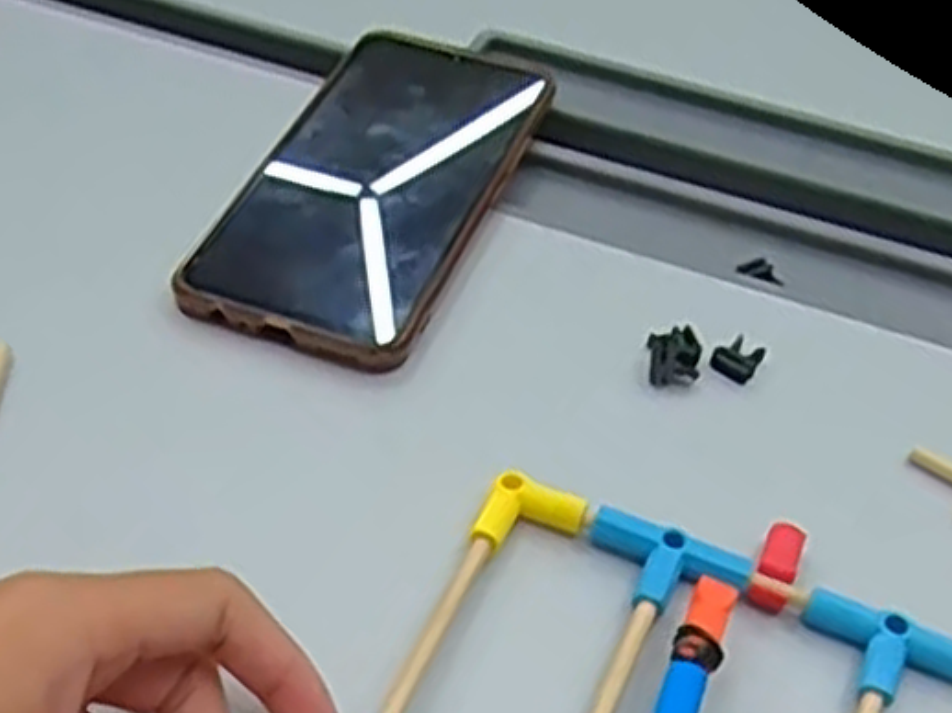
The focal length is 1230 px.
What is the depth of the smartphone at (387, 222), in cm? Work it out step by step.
Edge pixels: (457, 48), (288, 343)
Real size across the view ~ 11.3 cm
Apparent size = sqrt((457 - 288)**2 + (343 - 48)**2) = 340 px
Distance from the camera = focal length * real size / apparent size = 1230 * 11.3 / 340 = 40.9 cm
